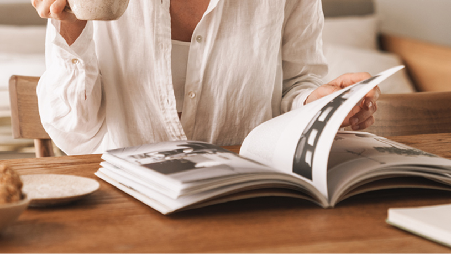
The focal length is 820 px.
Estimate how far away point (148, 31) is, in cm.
139.2
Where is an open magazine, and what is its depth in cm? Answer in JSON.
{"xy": [281, 160], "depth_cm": 97.7}
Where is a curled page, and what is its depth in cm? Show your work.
Location: (307, 133)
Opposite edges: (264, 164), (402, 65)
Span in pixels = sqrt((402 - 264)^2 + (164 - 65)^2) = 170 px
Physical span ≈ 19.6 cm
Distance from the camera = focal length * physical span / span in pixels = 820 * 19.6 / 170 = 94.5 cm
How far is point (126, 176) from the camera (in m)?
0.96
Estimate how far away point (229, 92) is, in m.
1.46
